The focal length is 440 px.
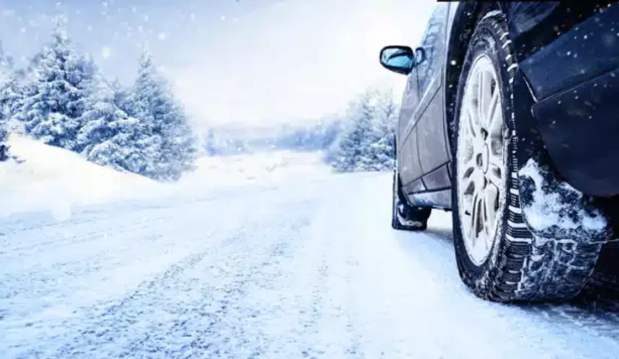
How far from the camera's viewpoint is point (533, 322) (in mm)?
1427

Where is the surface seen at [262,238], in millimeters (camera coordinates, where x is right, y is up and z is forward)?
(-359, -448, 3363)

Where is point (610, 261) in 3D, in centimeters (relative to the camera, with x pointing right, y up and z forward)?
(139, -38, 205)

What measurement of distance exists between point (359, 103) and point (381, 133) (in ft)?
13.8

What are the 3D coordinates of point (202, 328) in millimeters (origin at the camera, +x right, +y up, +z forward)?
(-339, -470, 1396)

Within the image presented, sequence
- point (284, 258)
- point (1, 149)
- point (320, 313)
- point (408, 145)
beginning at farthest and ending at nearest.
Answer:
point (1, 149), point (408, 145), point (284, 258), point (320, 313)

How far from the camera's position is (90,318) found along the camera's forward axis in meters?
1.48

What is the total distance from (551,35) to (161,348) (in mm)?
1352

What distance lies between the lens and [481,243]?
167 cm

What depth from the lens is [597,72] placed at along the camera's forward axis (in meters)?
1.04

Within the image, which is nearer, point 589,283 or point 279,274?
point 589,283

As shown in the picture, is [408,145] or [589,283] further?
[408,145]

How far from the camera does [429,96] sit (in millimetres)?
2373

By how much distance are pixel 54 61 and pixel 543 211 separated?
29002 mm

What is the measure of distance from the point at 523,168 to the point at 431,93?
1.11 metres

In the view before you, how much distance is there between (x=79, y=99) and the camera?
26.0 metres

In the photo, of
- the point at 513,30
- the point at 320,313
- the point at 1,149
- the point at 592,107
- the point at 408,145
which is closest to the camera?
the point at 592,107

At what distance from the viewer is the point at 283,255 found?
266cm

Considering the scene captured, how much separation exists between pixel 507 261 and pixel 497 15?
83cm

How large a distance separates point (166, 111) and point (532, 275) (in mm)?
34853

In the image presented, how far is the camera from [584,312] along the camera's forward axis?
151cm

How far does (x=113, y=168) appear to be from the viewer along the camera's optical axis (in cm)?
2716

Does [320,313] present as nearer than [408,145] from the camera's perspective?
Yes
